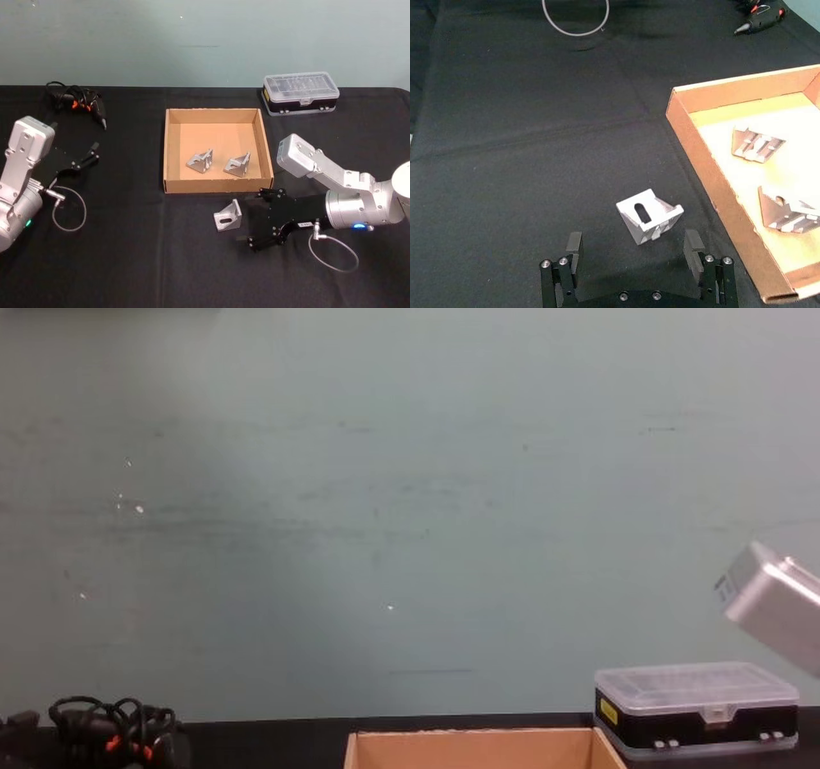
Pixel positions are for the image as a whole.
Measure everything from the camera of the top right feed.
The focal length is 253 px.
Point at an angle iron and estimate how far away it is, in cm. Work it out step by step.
Location: (648, 215)
Endpoints: (626, 225), (669, 204)
Size in pixels = √((669 − 626)² + (225 − 204)²) = 48 px
Actual size ≈ 3.9 cm
Depth = focal length × actual size / size in pixels = 253 × 3.9 / 48 = 20.6 cm
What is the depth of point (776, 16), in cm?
40.7
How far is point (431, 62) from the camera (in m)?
0.32
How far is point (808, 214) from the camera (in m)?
0.19
